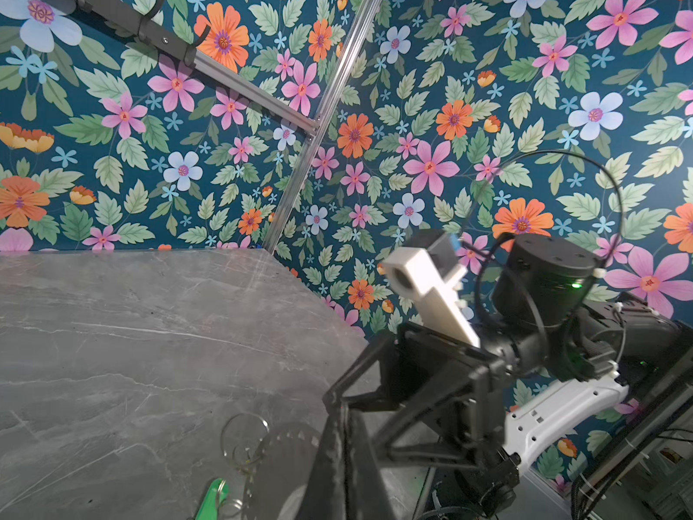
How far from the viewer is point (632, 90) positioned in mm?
560

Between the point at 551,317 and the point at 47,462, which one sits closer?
the point at 551,317

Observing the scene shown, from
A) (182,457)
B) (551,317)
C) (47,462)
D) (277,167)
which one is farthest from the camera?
(277,167)

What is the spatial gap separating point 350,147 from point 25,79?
65.6 cm

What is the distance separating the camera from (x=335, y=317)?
32.12 inches

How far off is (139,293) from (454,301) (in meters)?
0.567

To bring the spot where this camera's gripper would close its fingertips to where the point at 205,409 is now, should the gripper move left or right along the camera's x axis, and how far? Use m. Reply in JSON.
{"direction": "left", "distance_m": 0.202}

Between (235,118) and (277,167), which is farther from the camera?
(277,167)

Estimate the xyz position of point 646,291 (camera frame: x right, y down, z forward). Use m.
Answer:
(0.586, 0.057, 0.564)

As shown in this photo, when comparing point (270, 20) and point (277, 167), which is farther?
point (277, 167)

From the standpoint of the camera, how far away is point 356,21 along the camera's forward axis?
812 millimetres

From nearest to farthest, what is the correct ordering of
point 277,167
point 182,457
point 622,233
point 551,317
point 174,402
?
point 551,317 → point 182,457 → point 174,402 → point 622,233 → point 277,167

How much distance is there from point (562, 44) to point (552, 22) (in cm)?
5.1

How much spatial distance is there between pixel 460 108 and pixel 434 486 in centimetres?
74.9

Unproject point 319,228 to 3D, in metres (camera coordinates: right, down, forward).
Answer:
(-0.087, -0.095, 0.938)

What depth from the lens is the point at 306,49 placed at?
74.6 cm

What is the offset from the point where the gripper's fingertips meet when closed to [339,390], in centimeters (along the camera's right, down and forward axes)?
(-0.5, 4.5, 13.6)

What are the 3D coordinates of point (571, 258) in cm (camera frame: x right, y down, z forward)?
(17.8, -0.1, 23.0)

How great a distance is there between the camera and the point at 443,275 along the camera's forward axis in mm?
213

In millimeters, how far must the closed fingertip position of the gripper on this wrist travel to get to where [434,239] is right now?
143

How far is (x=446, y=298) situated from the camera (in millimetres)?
210

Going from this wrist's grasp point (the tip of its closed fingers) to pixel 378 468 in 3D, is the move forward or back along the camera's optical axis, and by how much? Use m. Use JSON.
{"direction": "back", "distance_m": 0.020}

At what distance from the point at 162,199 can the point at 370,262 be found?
54.3cm

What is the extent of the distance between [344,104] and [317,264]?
466mm

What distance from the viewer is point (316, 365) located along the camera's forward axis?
61.2 cm

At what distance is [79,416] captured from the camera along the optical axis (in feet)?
1.108

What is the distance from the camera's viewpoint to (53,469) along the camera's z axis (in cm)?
28.9
